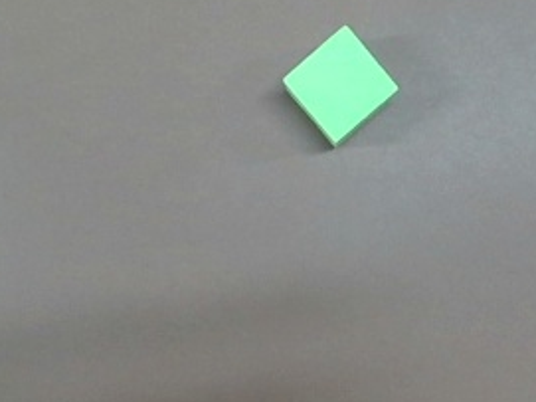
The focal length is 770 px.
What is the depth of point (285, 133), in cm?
61.4
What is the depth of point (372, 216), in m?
0.618
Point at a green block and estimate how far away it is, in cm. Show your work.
Pixel: (341, 86)
Opposite edges: (306, 114), (373, 58)
Size in pixels = √((373 − 306)² + (114 − 58)²) = 87 px
Actual size ≈ 6.2 cm
Distance from the camera = focal length × actual size / size in pixels = 770 × 6.2 / 87 = 54.9 cm
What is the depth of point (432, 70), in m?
0.607
